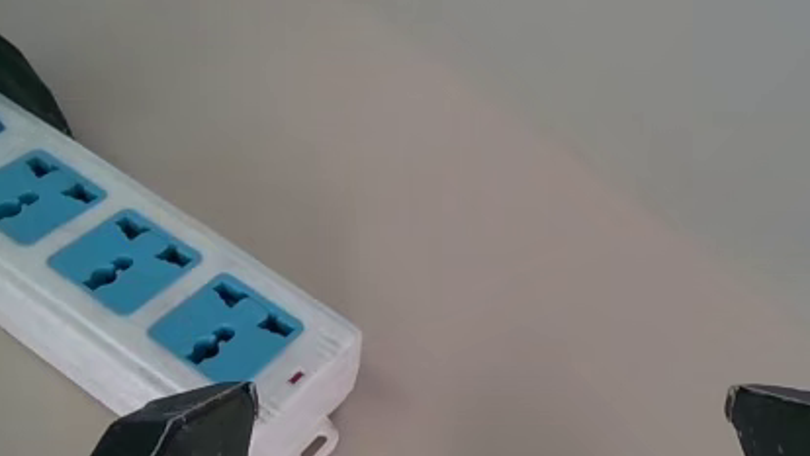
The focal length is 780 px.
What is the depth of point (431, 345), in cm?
28.2
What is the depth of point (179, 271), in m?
0.228
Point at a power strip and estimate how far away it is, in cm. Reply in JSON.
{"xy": [143, 306], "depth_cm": 21.7}
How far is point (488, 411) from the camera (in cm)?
26.9
